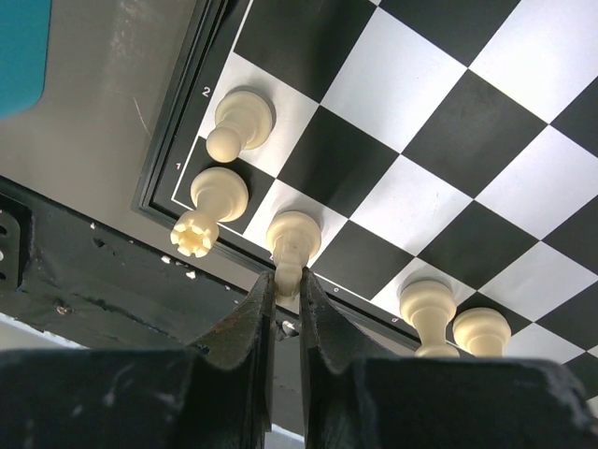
Between the surface at (85, 77) and the surface at (290, 124), which is further from where the shot was taken?
surface at (85, 77)
What's the range from the camera to the pawn at (239, 123) (metres)? Roughly is fine. Just the number.
0.12
Range to the surface at (229, 111) (metres)? Roughly is fine. Just the number.
0.13
Quick check: how far is the pawn at (239, 123) from the rook at (210, 210) (metres)? Roughly is fine. Just the number.
0.04
Which is farther out, the surface at (192, 65) or the surface at (159, 183)?
surface at (159, 183)
Give the depth of the rook at (210, 210) relative to the camera. (Unit: metres) Roughly is fine. Just the number.
0.14
How much distance separates the camera from the surface at (493, 181) (metres)? Roughly is fine. Just the number.
0.14
What's the depth of the surface at (292, 108) in this frame (metres)? Roughly is fine. Just the number.
0.13
